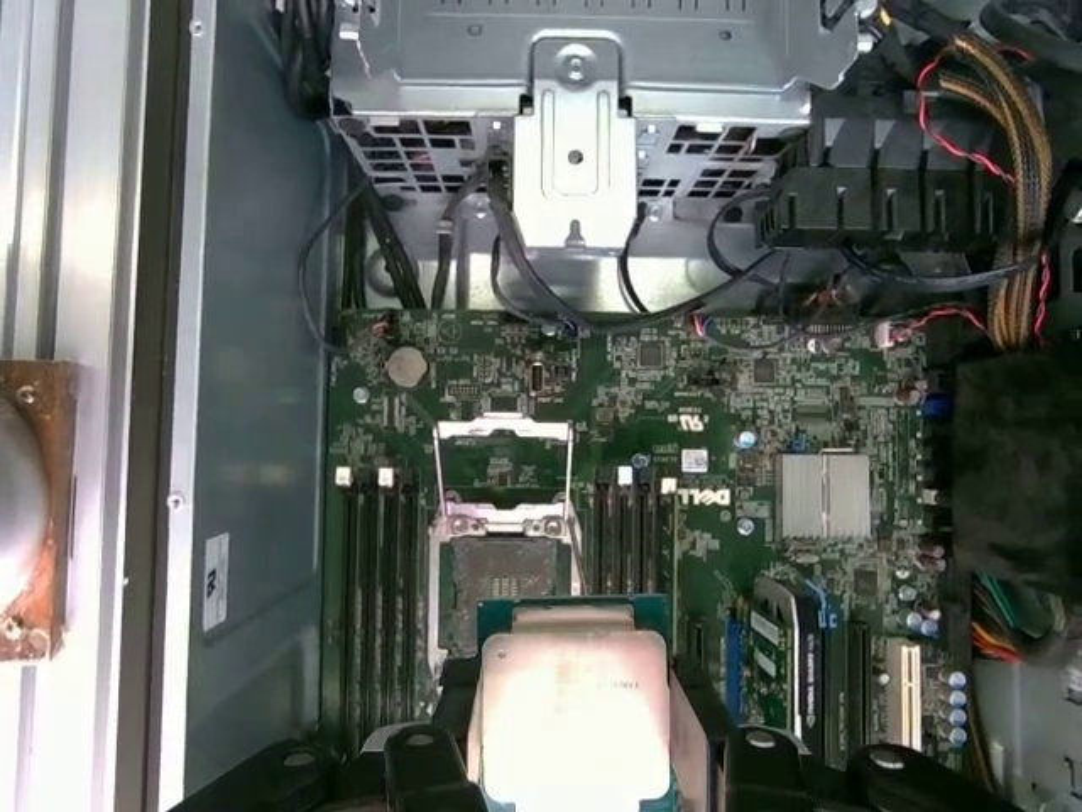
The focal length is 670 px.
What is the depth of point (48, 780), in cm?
34.9
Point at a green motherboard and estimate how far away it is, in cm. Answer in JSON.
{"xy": [737, 482], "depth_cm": 33.8}
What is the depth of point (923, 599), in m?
0.336
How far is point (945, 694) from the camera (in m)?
0.330
